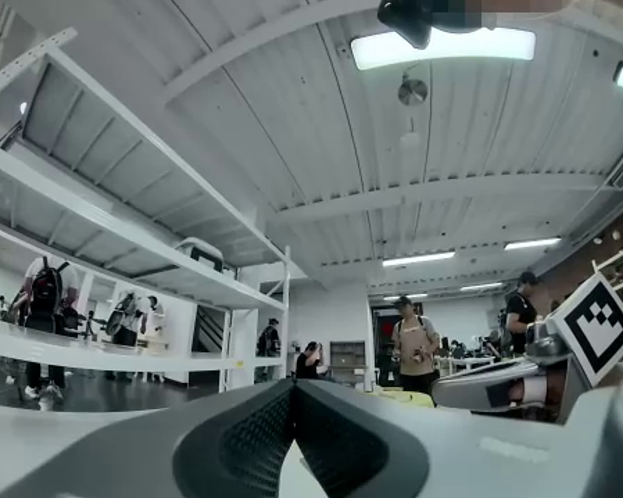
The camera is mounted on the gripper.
If I'm looking through this camera, how far away is pixel (175, 368)? No need to be exact. Its depth is about 0.6 metres.
Distance from camera: which is greater, pixel (336, 211) or pixel (283, 240)? It's pixel (283, 240).
Need to know the nearer one: pixel (443, 207) or pixel (293, 276). Pixel (443, 207) is closer.
